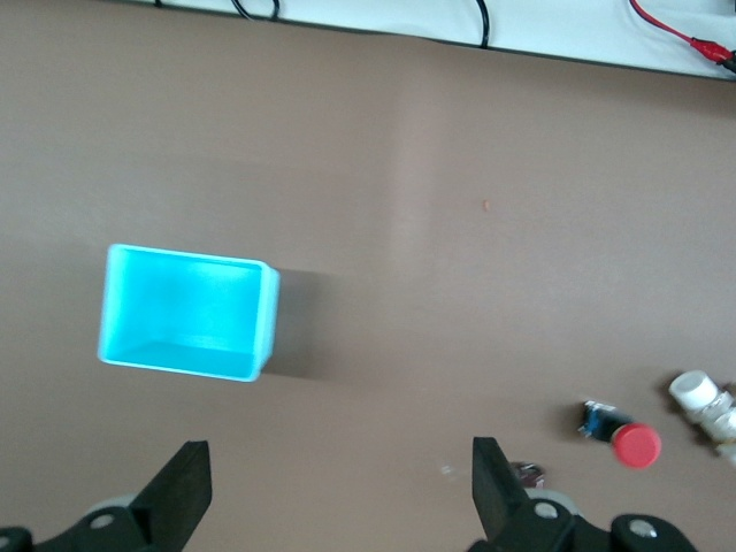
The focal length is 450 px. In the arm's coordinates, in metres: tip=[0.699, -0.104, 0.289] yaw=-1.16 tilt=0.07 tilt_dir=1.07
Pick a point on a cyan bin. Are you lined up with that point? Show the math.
Cyan bin: at (128, 344)
Spot straight below the gripper: (375, 331)
Error right in the image ≈ -0.240 m
Error up in the image ≈ -0.003 m
Image right, in the arm's axes = (cos(yaw), sin(yaw)) = (cos(-1.16), sin(-1.16)) = (0.399, -0.917)
Image up, in the arm's axes = (-sin(yaw), cos(yaw)) = (0.917, 0.399)
Move = error right · image right + error up · image up = -0.240 · (0.399, -0.917) + (-0.003) · (0.917, 0.399) = (-0.099, 0.219) m
Goal = tip + move = (0.699, -0.104) + (-0.099, 0.219) = (0.600, 0.115) m
Distance to move = √((-0.099)² + 0.219²) = 0.240 m
Lined up (within 0.02 m)? 0.240 ≥ 0.02, so no
